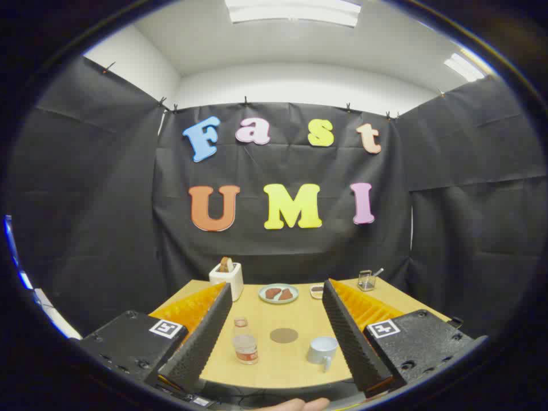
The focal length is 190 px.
### I'm checking: the point at (190, 169) further than 470 millimetres from the camera?
(a) Yes (b) No
a

### Tell me the depth offset from the white cup at (323, 349) to the white toaster at (226, 277).
(a) 147 millimetres (b) 266 millimetres (c) 82 millimetres (d) 479 millimetres
d

### Which object lies further away from the lens, the flat round brown coaster at (284, 335) or the pale green plate at (278, 293)?
(a) the flat round brown coaster (b) the pale green plate
b

### Could you tell me how far apart the point at (122, 246) and the small dish at (316, 291) really are?
(a) 1936 millimetres (b) 1052 millimetres
b

### In this picture, how far from the camera is the small dish at (316, 291)?
(a) 1132 millimetres (b) 1618 millimetres (c) 554 millimetres (d) 792 millimetres
d

### Looking at this photo, what's the depth of the point at (316, 154)?
(a) 2455 millimetres (b) 548 millimetres (c) 5195 millimetres (d) 1160 millimetres
d

### Work out how far the point at (122, 246) is from the camera's viewpoint.
(a) 740 millimetres (b) 162 millimetres (c) 1579 millimetres (d) 346 millimetres
a

